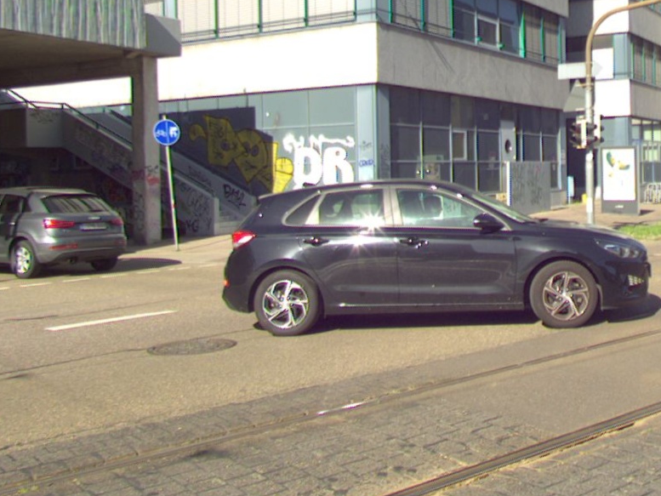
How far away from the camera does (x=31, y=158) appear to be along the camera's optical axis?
29.0m

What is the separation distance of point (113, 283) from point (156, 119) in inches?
330

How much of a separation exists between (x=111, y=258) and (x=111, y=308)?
12.6ft

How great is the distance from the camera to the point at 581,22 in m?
37.7

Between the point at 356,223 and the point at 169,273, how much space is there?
1067 cm

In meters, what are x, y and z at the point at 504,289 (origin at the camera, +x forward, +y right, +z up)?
(8.09, 1.67, -0.40)

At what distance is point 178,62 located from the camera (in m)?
22.9

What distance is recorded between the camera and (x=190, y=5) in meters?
27.4

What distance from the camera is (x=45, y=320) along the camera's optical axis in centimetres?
1140

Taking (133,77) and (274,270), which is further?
(133,77)

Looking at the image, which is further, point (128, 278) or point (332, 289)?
point (128, 278)

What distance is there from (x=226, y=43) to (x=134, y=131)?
463 centimetres

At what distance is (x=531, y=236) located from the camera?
782 cm

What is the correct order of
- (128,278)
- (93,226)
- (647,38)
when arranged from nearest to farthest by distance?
(93,226), (128,278), (647,38)

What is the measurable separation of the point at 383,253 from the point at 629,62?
32.8 m

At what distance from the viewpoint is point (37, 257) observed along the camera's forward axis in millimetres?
16080

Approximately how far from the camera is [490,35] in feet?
94.7

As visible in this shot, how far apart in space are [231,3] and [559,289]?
2051 cm

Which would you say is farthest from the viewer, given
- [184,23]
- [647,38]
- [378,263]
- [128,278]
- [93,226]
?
[647,38]

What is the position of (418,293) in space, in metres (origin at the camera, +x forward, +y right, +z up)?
(8.00, 0.83, -0.42)

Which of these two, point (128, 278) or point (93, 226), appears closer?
point (93, 226)

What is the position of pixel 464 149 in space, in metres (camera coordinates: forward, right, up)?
(27.17, 4.32, 3.09)

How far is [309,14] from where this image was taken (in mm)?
24278
